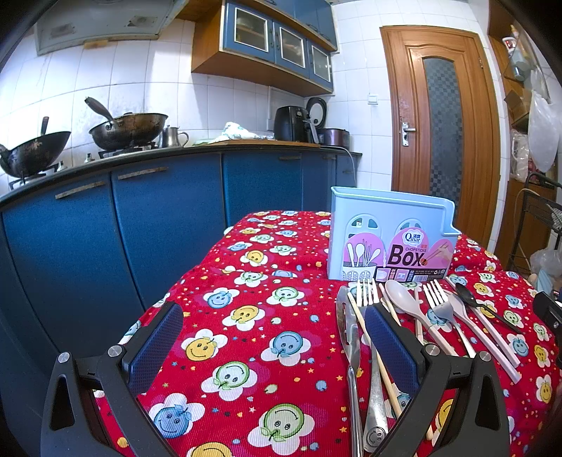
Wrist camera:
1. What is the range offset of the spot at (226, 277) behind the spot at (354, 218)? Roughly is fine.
Around 4 centimeters
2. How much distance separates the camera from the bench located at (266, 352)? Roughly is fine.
Around 16 centimeters
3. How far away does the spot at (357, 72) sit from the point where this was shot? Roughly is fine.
Around 127 centimeters
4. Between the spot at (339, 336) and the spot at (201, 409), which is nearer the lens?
The spot at (201, 409)
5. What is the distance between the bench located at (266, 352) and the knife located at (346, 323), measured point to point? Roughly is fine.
Around 8 centimeters
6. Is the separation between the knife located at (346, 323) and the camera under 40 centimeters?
Yes
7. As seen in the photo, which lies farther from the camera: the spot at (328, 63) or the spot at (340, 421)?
The spot at (328, 63)
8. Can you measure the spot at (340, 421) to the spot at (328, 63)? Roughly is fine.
Around 206 centimeters
